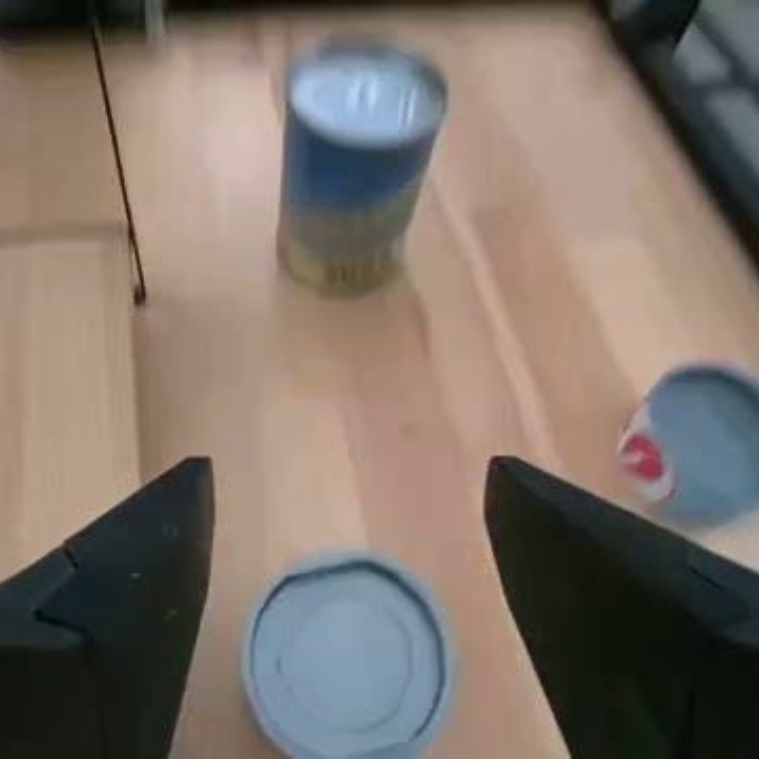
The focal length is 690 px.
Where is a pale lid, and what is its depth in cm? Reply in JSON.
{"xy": [351, 654], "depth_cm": 21.0}
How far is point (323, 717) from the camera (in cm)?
20.2
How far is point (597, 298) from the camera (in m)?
0.36
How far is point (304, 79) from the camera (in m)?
0.29
